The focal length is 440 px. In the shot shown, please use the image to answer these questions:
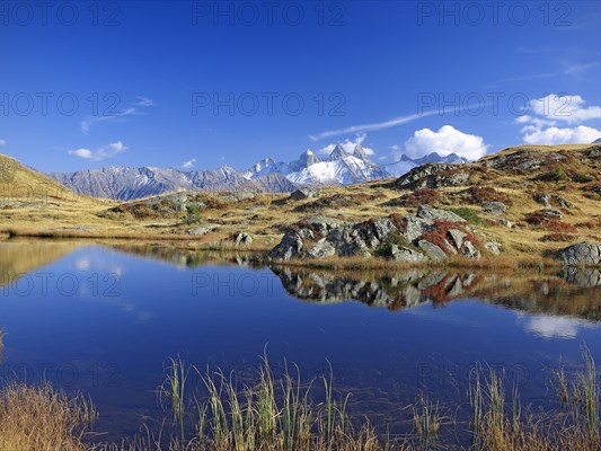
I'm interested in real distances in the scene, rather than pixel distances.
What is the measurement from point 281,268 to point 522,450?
128 feet

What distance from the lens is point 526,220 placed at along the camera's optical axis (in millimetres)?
75536

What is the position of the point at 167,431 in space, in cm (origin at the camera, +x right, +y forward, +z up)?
(-410, 1362, -635)

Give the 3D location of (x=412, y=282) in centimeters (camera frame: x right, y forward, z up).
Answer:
(1058, 4174, -541)

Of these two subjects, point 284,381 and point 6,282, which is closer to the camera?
point 284,381

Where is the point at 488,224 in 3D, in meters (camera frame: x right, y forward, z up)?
(29.24, 68.32, 0.06)

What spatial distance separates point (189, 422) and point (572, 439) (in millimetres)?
11743

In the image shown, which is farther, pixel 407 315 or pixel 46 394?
pixel 407 315

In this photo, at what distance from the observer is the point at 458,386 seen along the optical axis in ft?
57.9

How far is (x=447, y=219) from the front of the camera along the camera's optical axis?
61.5 meters

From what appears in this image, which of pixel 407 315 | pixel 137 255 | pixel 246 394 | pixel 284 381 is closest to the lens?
pixel 246 394

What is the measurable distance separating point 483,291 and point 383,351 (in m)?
19.7

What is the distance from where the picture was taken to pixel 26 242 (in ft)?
235

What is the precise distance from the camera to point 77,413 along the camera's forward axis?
1440 centimetres

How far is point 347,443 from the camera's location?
11509 millimetres

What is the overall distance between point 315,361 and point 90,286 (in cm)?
2577

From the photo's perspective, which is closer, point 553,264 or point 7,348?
point 7,348

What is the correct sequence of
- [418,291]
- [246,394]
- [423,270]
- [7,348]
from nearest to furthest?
1. [246,394]
2. [7,348]
3. [418,291]
4. [423,270]

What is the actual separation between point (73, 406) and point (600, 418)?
58.7 feet

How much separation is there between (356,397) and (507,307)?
20.7 meters

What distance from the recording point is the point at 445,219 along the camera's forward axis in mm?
60984

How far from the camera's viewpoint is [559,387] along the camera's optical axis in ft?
58.1

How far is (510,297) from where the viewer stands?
35.8 m
